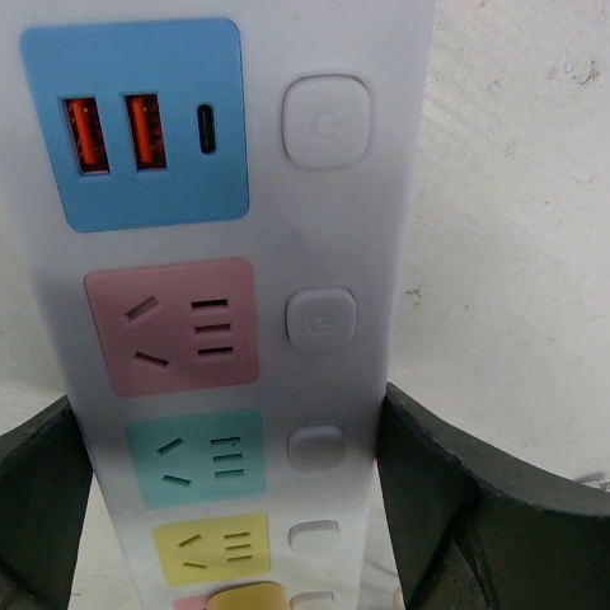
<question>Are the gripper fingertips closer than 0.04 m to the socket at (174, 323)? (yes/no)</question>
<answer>No.</answer>
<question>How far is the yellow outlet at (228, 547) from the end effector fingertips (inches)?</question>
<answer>About 1.9 in.</answer>
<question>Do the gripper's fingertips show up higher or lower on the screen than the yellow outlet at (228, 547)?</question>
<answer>Higher.</answer>
